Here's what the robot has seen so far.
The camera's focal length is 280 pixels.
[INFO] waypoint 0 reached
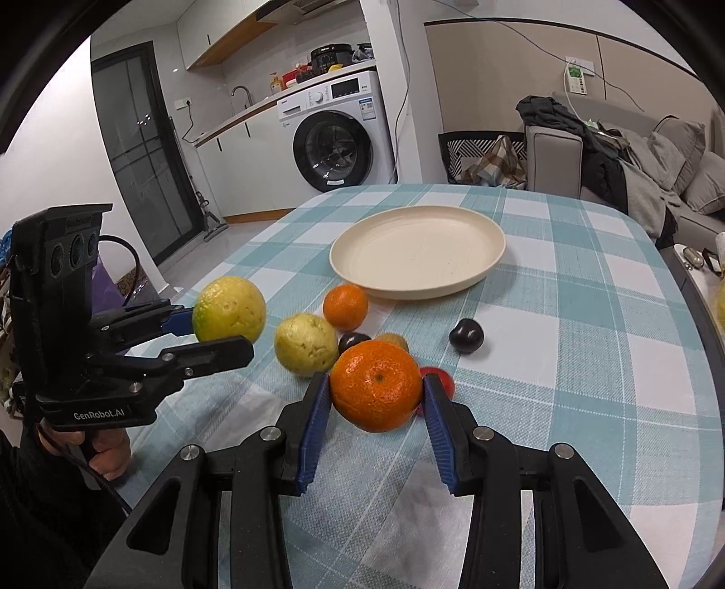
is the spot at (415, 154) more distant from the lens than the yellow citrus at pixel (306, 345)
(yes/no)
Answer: Yes.
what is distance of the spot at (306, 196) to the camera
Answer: Looks like 162.4 cm.
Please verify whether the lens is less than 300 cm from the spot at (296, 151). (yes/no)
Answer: Yes.
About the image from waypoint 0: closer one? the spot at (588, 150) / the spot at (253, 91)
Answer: Closer: the spot at (588, 150)
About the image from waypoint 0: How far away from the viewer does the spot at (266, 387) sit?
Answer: Around 21.5 cm.
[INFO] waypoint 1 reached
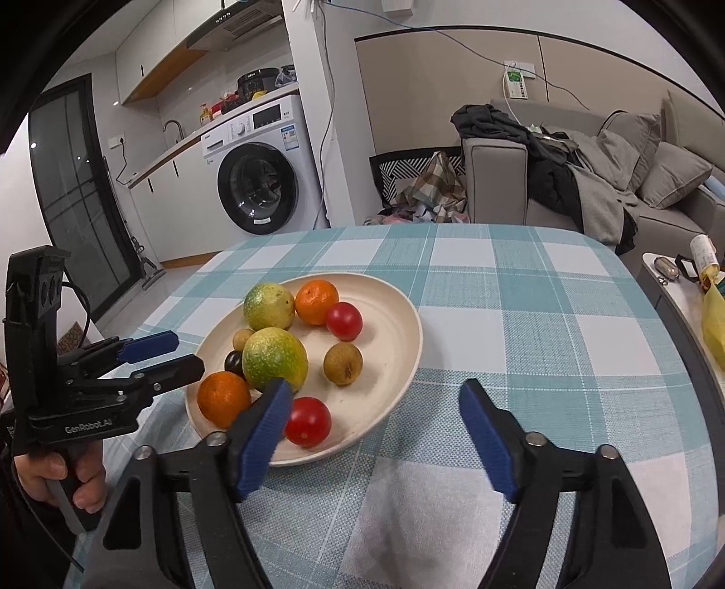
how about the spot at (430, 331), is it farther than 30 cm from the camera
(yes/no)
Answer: No.
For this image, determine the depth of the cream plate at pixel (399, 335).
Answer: Estimated at 21.8 cm.
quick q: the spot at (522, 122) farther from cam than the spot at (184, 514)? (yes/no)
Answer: Yes.
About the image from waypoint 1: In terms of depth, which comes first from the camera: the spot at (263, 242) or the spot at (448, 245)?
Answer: Pretty sure it's the spot at (448, 245).
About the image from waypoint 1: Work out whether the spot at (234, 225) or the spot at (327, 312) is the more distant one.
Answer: The more distant is the spot at (234, 225).
